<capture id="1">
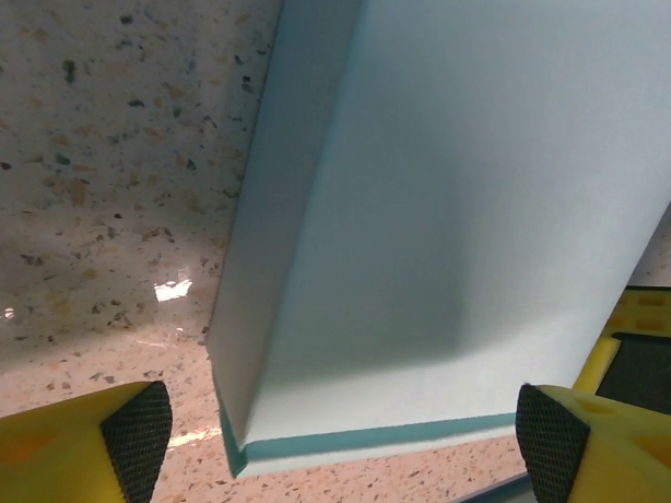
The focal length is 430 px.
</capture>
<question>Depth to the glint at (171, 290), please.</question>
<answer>around 11.0 cm</answer>
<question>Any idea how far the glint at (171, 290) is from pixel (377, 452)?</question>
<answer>around 6.4 cm</answer>
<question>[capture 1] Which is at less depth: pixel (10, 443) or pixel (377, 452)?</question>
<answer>pixel (10, 443)</answer>
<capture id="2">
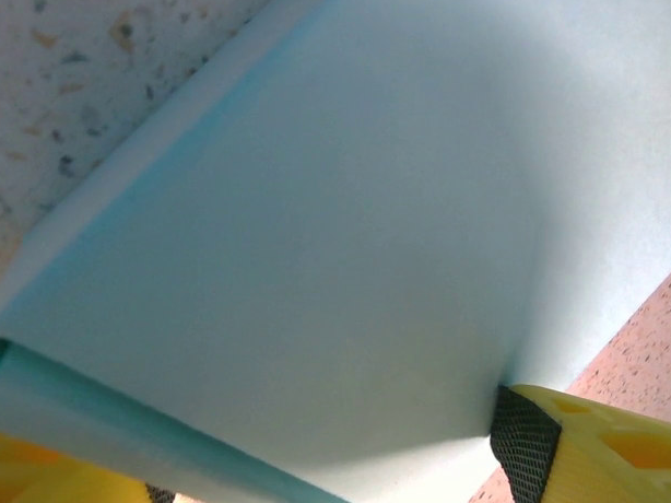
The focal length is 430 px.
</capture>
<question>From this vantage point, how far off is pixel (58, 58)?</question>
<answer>around 6.9 cm</answer>
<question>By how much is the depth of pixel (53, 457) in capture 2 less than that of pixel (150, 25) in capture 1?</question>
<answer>2.4 cm</answer>
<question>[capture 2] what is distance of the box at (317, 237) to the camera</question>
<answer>around 6.6 cm</answer>
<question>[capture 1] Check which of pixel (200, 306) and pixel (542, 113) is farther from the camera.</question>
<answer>pixel (200, 306)</answer>
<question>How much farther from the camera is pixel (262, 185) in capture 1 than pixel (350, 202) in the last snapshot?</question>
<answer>2.6 cm</answer>
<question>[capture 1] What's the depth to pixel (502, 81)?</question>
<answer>around 7.6 cm</answer>
